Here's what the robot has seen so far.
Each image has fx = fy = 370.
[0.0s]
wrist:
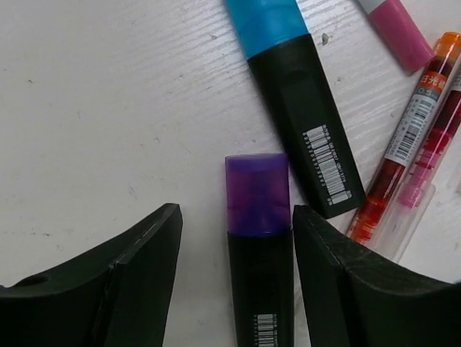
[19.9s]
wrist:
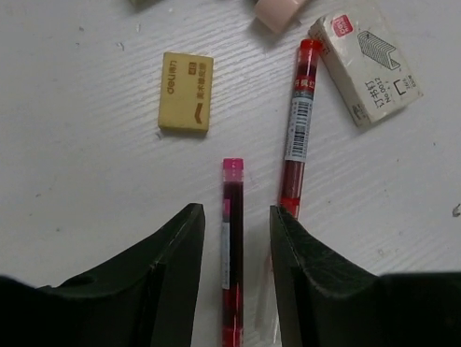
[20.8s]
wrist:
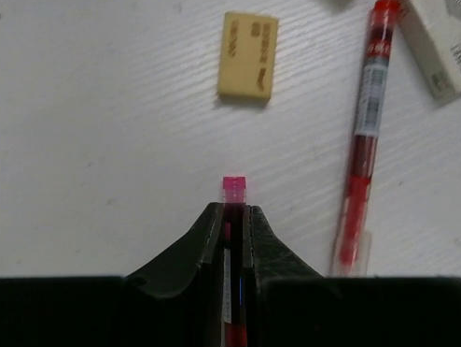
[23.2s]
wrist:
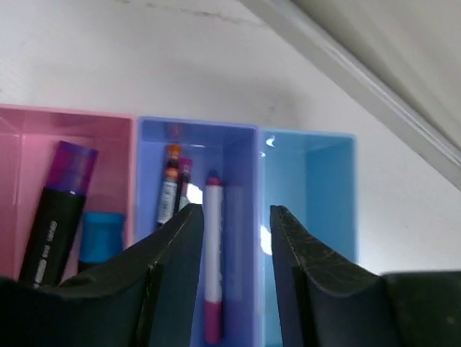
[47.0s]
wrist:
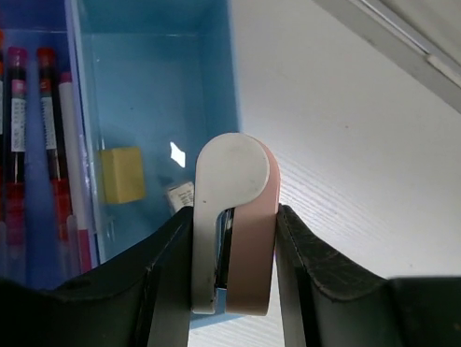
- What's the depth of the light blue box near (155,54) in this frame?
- 239 mm
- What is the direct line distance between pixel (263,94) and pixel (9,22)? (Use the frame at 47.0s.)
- 160 mm
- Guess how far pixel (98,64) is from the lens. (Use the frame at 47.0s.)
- 230 mm
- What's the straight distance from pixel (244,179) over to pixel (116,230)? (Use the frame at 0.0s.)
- 64 mm
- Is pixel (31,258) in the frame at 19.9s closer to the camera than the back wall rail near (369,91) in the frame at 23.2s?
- yes
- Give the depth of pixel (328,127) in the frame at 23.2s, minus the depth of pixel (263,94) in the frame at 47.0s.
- 70 mm
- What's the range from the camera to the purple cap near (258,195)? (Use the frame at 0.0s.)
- 146 mm
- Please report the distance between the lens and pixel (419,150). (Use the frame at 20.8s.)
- 154 mm
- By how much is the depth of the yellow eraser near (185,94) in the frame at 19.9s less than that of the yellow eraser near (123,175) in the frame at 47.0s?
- 56 mm
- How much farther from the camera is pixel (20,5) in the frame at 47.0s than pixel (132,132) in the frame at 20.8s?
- 31 mm
